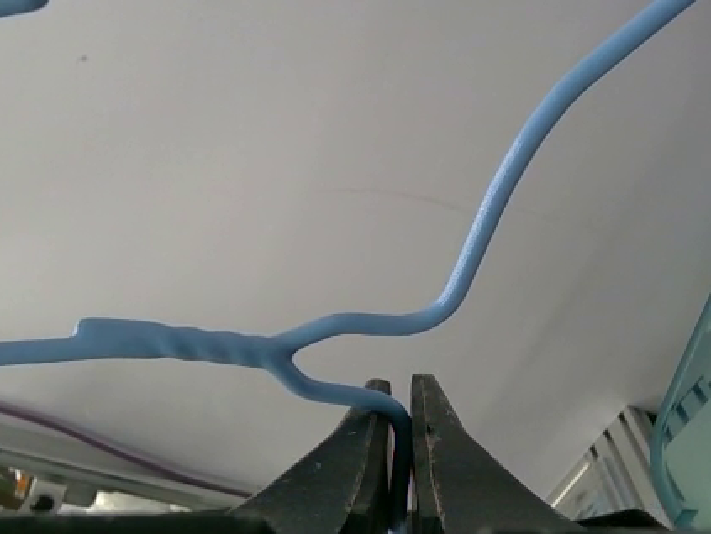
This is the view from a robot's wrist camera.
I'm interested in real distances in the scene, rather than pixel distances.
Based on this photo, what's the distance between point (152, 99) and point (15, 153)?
Somewhere around 12.9 cm.
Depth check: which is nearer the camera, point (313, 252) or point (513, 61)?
Pretty sure it's point (513, 61).
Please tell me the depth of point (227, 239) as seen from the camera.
62.7 cm or so.
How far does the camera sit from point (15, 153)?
The camera is 58.4 cm from point (15, 153).
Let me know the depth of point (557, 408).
Looks like 73.9 cm.
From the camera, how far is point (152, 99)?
It's 55.9 cm away.
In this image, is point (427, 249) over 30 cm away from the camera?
Yes.
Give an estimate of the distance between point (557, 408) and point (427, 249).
Roughly 26.7 cm in a straight line.
